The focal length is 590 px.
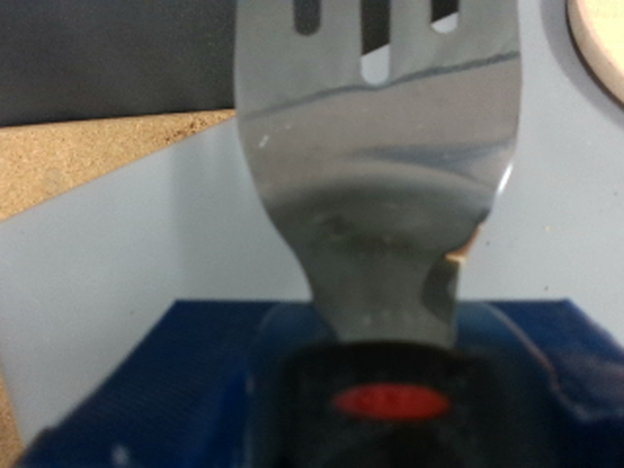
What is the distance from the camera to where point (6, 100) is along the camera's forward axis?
17.33 inches

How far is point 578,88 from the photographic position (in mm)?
181

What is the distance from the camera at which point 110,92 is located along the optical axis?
445 millimetres

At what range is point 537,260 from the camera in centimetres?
16.5

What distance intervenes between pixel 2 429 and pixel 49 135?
0.353m

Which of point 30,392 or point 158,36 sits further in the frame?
point 158,36

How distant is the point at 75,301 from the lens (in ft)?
0.545

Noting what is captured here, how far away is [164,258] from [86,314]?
0.026 meters

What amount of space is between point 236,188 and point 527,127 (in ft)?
0.289

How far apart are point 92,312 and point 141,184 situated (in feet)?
0.129

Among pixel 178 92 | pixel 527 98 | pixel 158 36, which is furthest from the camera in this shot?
pixel 178 92

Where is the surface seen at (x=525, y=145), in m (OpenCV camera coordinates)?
(0.060, -0.026, 0.176)

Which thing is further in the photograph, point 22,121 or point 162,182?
point 22,121

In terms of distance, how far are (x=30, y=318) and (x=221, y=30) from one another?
281 millimetres

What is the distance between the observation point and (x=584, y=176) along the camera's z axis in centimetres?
17.2

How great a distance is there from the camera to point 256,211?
6.78 inches

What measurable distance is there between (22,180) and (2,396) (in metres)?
0.331

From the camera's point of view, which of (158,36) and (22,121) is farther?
(22,121)

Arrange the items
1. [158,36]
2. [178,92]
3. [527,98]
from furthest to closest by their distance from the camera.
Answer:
1. [178,92]
2. [158,36]
3. [527,98]

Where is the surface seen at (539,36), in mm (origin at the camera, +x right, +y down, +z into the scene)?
(68, -62, 188)

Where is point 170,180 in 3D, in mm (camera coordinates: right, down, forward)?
(-45, -16, 176)

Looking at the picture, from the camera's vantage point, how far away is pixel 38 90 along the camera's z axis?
0.433 meters

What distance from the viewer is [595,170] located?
0.567ft
